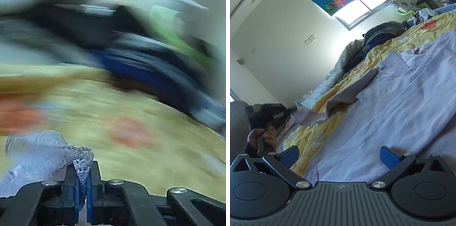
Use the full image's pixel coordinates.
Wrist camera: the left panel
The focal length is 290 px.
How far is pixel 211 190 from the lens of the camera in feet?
1.608

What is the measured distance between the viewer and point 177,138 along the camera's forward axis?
579mm

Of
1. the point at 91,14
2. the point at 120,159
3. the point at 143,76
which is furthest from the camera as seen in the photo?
the point at 91,14

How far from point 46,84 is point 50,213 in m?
0.411

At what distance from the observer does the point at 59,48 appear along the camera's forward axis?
0.722 metres

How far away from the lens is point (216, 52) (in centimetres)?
271.4

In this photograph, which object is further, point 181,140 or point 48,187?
point 181,140

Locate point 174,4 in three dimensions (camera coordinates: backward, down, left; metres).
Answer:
(-2.071, -0.808, -0.480)

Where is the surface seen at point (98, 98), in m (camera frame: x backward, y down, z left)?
(-0.580, -0.029, 0.030)

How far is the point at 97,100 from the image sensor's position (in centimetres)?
56.5

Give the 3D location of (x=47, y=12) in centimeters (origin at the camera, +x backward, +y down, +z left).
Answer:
(-77.2, -28.2, 17.9)

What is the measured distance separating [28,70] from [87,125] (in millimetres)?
131

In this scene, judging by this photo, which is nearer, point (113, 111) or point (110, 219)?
point (110, 219)

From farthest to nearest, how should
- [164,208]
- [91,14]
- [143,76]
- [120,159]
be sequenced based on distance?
[91,14] > [143,76] > [120,159] > [164,208]

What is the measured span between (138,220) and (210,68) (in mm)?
2839

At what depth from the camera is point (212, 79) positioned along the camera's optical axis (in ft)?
8.817

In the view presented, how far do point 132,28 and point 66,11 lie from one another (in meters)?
0.227

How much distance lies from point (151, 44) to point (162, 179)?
41.1 cm

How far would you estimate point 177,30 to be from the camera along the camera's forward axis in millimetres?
2098

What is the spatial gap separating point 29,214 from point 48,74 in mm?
454

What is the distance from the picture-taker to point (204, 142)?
0.687 metres

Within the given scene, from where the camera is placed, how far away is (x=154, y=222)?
0.076 m

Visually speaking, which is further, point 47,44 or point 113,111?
point 47,44
